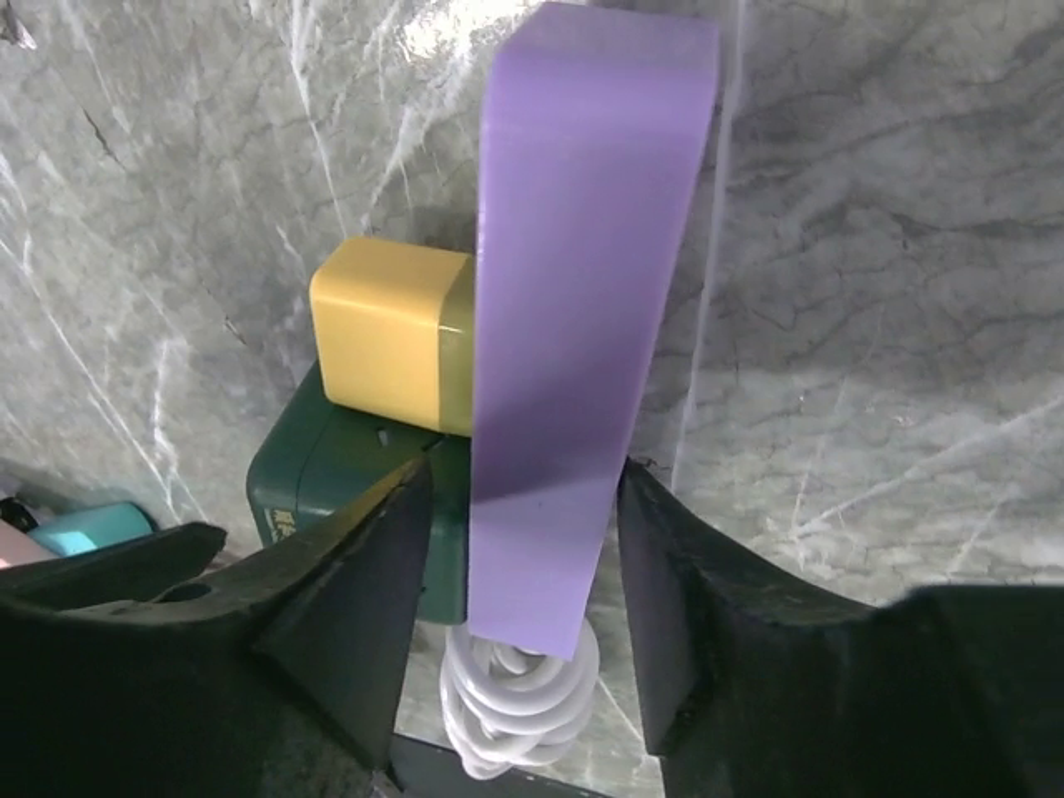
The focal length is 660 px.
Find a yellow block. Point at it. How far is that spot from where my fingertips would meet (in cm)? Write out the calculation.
Where the fingertips would meet: pixel (521, 477), depth ≈ 14.9 cm
Yellow block: pixel (383, 295), depth ≈ 14.5 cm
Forward = object depth - fingertip depth = 14.5 - 14.9 = -0.4 cm
Right of the fingertips ≈ -3.0 cm
Down from the fingertips ≈ -4.1 cm
Distance = √(forward² + right² + down²) = √((-0.4)² + (-3.0)² + (-4.1)²) = 5.1 cm
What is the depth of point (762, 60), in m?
0.119
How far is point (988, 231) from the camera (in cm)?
12.0
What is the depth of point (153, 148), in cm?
20.1
